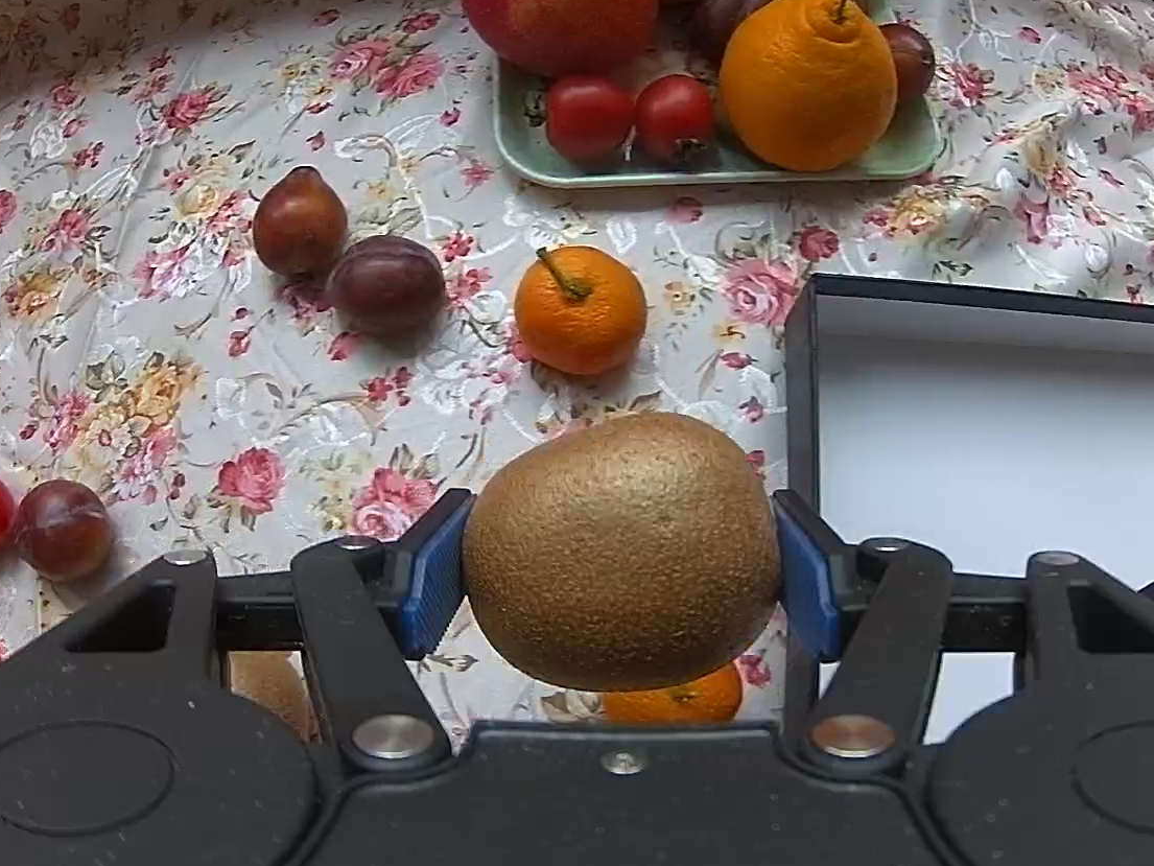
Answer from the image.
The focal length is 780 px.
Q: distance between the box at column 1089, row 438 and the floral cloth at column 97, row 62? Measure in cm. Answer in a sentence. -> Going straight from the box to the floral cloth covers 48.8 centimeters.
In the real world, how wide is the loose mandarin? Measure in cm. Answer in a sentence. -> The width of the loose mandarin is 4.3 centimeters.
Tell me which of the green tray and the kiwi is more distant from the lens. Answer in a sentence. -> Comparing the green tray with the kiwi, the object at greater depth is the green tray.
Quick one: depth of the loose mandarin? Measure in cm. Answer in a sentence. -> The distance from the camera to the loose mandarin is 24.4 centimeters.
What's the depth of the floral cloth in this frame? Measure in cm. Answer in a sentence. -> Relative to the camera, the floral cloth sits at a depth of 31.6 centimeters.
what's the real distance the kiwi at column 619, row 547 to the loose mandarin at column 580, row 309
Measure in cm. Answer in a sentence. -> The 3D distance between the kiwi and the loose mandarin comes to 13.6 centimeters.
